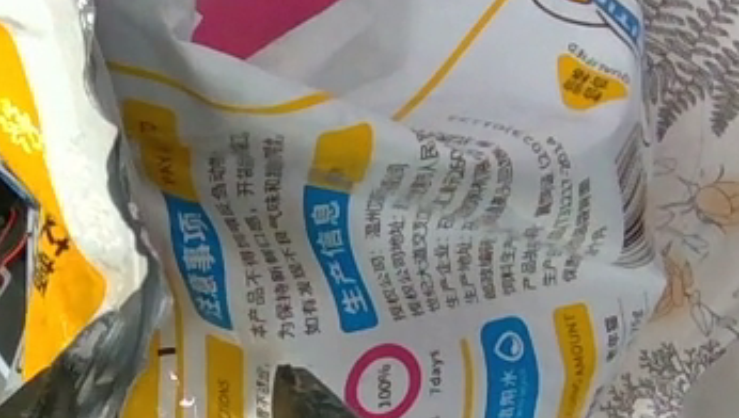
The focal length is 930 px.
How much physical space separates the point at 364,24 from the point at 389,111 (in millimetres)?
20

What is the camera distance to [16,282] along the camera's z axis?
1.617 ft

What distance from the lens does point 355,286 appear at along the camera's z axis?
0.188 metres

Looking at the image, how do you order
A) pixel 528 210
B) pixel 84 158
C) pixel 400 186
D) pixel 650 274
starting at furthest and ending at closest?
pixel 650 274
pixel 528 210
pixel 400 186
pixel 84 158

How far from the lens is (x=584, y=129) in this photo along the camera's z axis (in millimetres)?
203

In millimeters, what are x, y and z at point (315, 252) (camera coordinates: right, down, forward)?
(-11, 9, 179)

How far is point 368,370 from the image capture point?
0.644 ft

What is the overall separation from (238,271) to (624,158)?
0.090 meters

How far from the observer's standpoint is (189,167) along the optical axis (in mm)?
158

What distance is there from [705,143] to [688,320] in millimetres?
66

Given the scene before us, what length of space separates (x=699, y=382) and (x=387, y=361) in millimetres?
200

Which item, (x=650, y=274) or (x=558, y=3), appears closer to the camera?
(x=558, y=3)

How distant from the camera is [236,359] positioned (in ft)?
0.614

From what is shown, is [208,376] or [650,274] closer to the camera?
[208,376]

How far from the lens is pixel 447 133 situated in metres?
0.184

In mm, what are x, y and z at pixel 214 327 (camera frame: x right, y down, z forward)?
(-31, 24, 181)

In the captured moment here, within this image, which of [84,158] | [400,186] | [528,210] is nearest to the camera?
[84,158]

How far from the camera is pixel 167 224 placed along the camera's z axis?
0.164 metres

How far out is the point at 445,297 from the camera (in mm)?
201

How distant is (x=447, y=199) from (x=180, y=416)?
0.230ft

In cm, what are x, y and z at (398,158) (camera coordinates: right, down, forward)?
(0.4, -0.9, 17.4)
